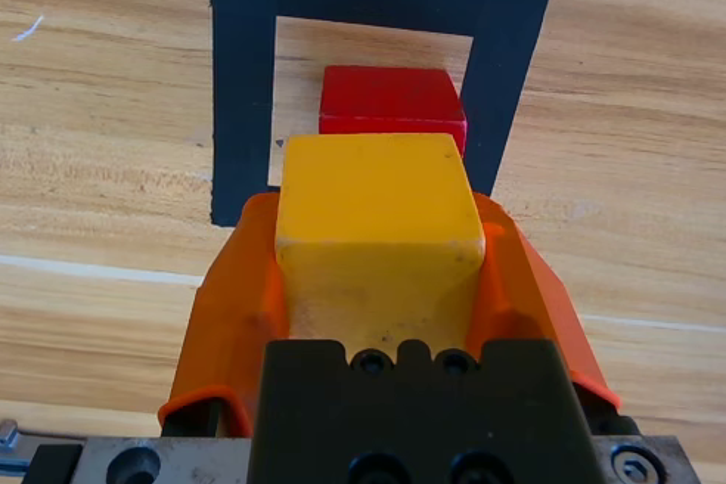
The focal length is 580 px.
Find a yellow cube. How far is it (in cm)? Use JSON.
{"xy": [378, 214], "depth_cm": 12.3}
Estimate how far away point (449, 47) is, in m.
0.184
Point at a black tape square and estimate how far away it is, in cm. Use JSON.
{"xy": [241, 65], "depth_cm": 18.8}
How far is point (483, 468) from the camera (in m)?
0.071
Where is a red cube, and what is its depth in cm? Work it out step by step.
Pixel: (393, 98)
Endpoints: (322, 92), (464, 114)
Size in pixels = sqrt((464 - 322)^2 + (114 - 92)^2) = 144 px
Physical size ≈ 4.1 cm
Depth = focal length * physical size / size in pixels = 580 * 4.1 / 144 = 16.5 cm
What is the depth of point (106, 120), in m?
0.199
